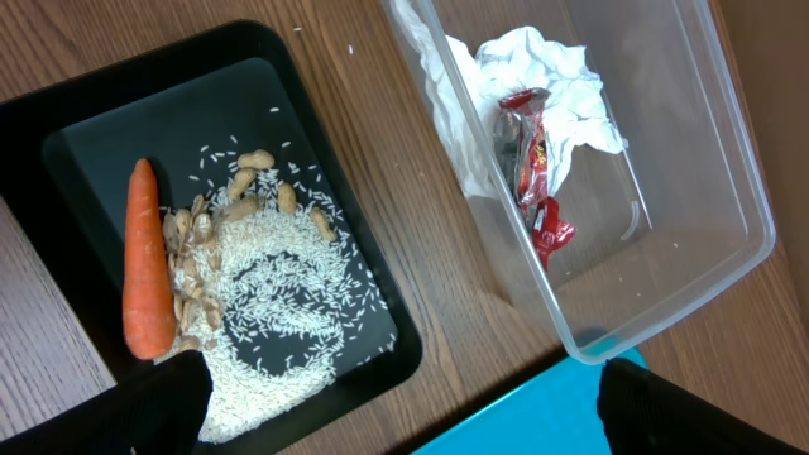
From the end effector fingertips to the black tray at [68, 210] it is 0.30m.
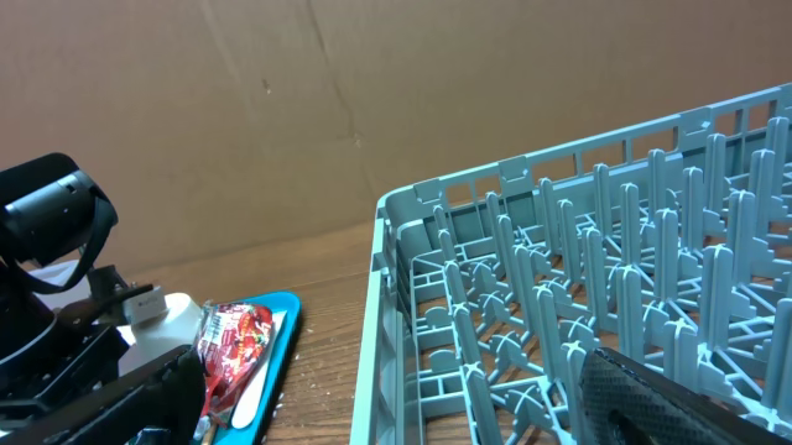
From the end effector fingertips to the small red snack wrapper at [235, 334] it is 0.35m.
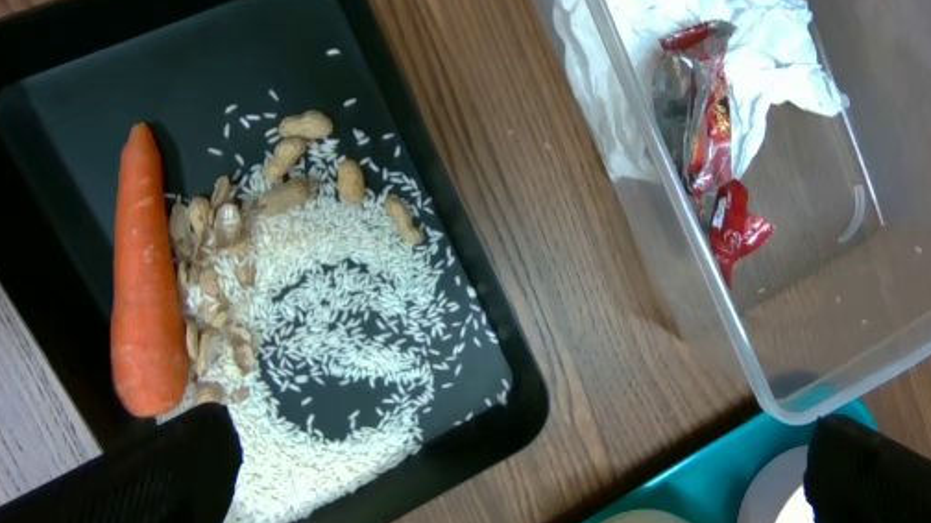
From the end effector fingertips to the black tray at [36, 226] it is 0.29m.
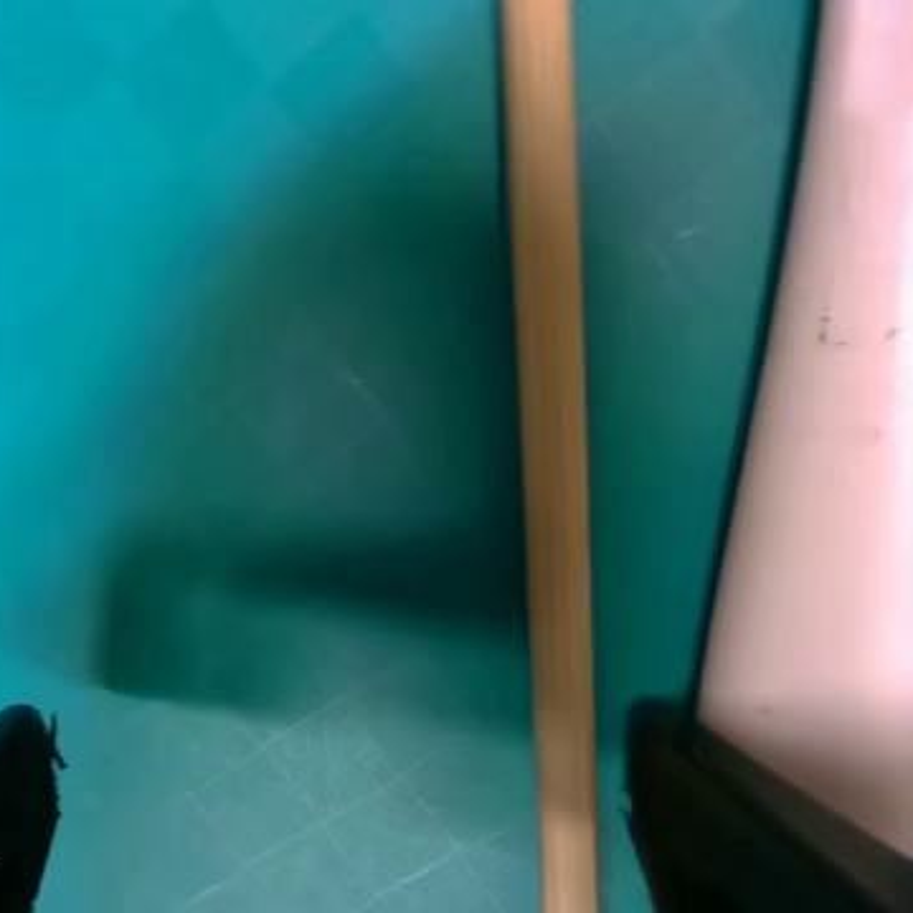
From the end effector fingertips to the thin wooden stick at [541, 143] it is 0.07m.
